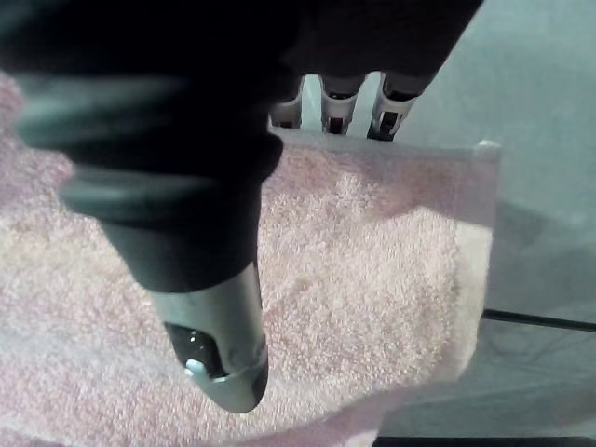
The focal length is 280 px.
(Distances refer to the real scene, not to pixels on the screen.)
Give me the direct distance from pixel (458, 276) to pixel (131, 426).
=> Looks like 0.175 meters.
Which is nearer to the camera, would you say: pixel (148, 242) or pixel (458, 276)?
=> Pixel (148, 242) is nearer.
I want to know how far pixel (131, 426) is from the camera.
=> About 0.134 meters from the camera.
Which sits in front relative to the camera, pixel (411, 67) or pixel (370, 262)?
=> Pixel (411, 67).
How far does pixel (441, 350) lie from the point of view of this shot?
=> 0.142 meters.
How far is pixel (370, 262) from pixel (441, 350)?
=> approx 0.060 meters
